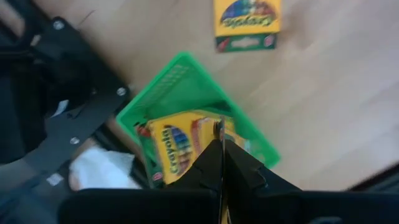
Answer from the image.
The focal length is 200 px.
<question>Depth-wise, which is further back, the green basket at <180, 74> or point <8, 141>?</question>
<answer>The green basket at <180, 74></answer>
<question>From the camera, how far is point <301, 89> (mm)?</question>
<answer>245 millimeters</answer>
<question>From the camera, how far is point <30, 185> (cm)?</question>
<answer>33.2 centimeters</answer>
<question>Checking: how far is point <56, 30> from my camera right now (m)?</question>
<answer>0.242 meters</answer>
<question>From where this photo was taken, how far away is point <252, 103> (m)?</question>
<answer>0.258 meters</answer>
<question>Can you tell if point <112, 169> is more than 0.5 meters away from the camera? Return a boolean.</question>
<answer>False</answer>
